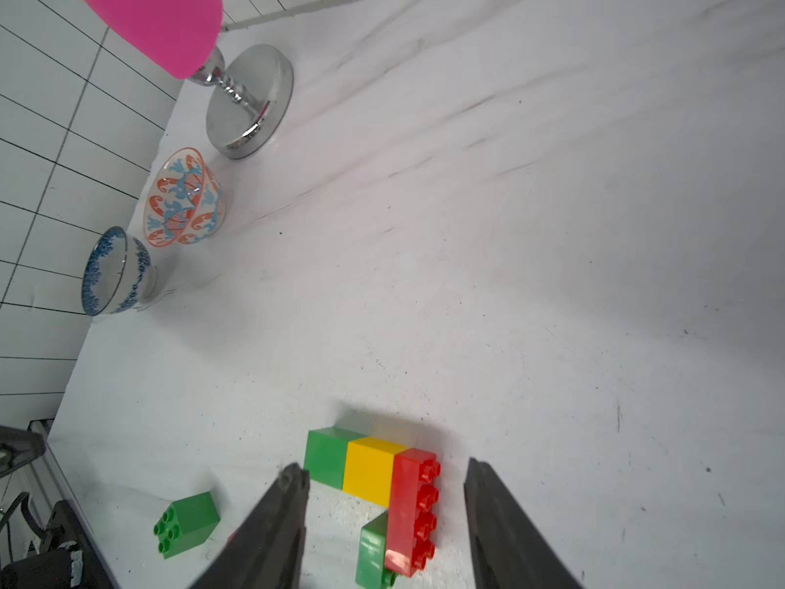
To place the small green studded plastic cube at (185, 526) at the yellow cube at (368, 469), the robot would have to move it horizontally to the right in the image.
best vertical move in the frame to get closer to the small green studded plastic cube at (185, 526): down
